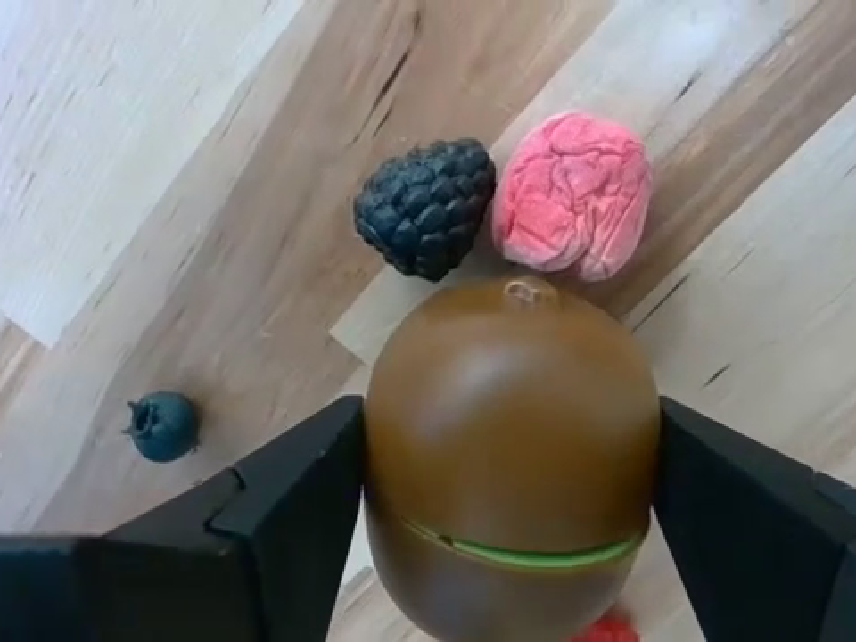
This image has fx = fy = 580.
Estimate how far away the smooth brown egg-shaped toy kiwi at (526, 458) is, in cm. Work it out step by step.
Actual size ≈ 4.8 cm
Edge pixels: (366, 458), (657, 458)
Apparent size = 657 - 366 = 291 px
Depth = focal length × actual size / apparent size = 580 × 4.8 / 291 = 9.6 cm
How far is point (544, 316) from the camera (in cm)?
9.5
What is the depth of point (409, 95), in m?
0.112
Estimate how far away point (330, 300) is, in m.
0.125
